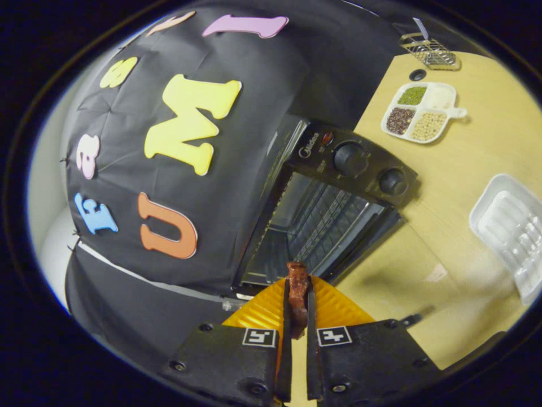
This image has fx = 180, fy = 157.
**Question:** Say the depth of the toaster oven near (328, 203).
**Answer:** Looks like 36.6 centimetres.

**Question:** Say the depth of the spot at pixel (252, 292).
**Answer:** Looks like 31.2 centimetres.

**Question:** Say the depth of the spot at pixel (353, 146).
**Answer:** Looks like 16.1 centimetres.

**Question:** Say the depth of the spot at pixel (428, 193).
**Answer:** Looks like 18.6 centimetres.

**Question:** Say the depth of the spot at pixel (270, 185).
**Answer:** Looks like 20.2 centimetres.

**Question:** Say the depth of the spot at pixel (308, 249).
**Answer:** Looks like 37.2 centimetres.

